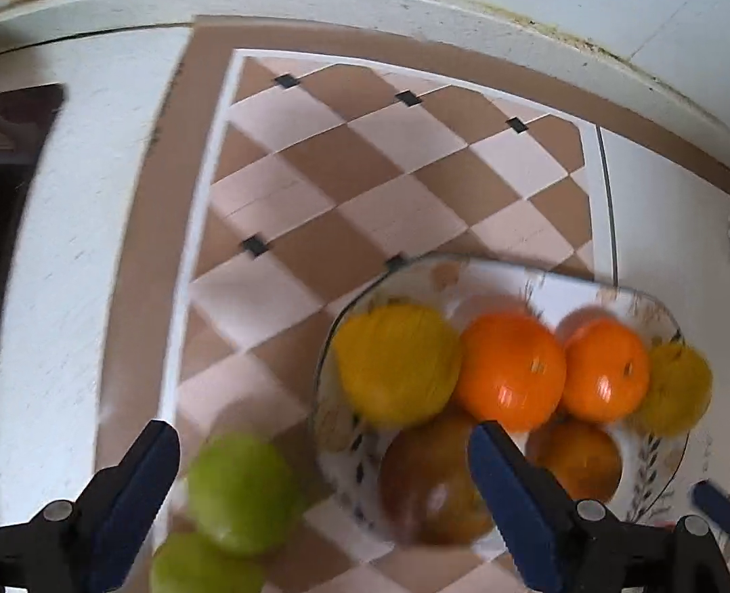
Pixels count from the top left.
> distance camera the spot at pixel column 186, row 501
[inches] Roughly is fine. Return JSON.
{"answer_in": 8}
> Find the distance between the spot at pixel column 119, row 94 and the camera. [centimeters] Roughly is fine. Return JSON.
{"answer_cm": 23}
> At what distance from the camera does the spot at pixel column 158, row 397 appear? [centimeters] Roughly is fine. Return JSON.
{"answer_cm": 21}
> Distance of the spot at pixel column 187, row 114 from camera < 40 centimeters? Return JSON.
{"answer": true}
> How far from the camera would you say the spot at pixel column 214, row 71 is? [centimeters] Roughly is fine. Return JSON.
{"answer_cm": 24}
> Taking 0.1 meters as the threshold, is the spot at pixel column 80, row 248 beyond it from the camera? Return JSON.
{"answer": true}
